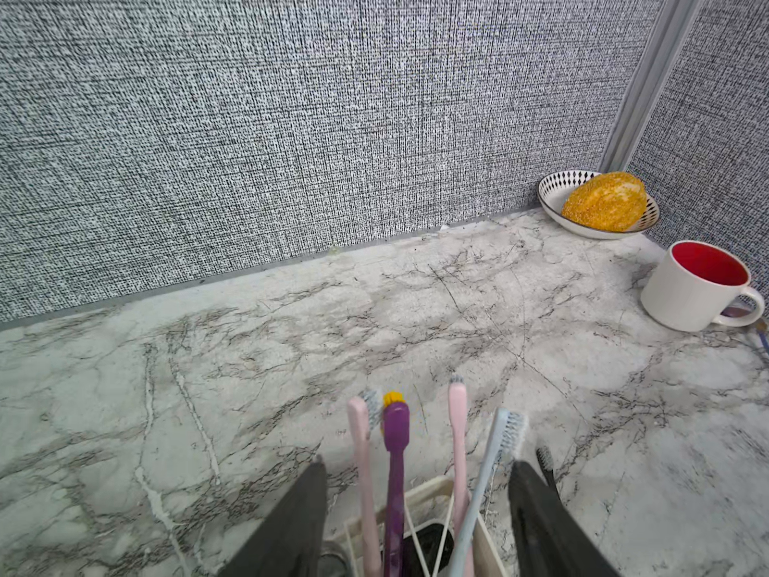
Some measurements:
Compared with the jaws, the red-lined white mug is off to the right.
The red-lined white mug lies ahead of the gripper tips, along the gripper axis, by 26.6cm.
